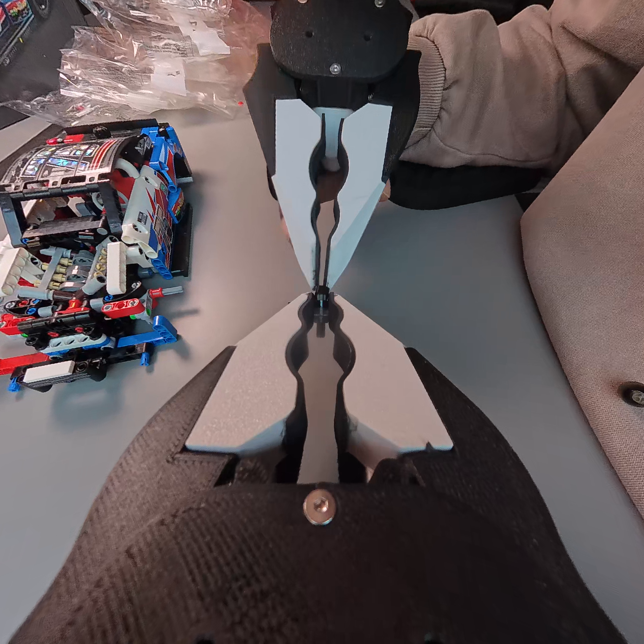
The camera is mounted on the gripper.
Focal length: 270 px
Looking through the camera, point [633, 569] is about 126 mm away.
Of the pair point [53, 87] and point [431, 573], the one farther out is point [53, 87].
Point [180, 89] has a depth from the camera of 364 mm.
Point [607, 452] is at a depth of 149 mm.
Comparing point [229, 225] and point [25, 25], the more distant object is point [25, 25].
